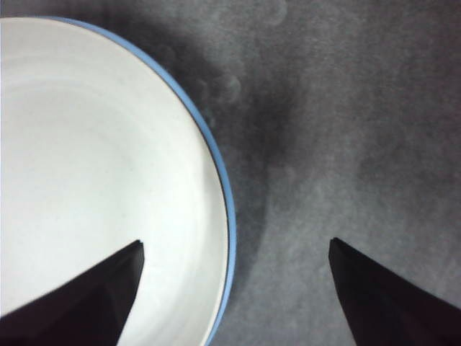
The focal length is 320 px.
The camera's distance to the white plate at <94, 166> comes out to 0.173 m.
In the photo, the white plate at <94, 166> is found to the left of the gripper.
To face the white plate at <94, 166> head-on, the arm should shift in its camera frame up.
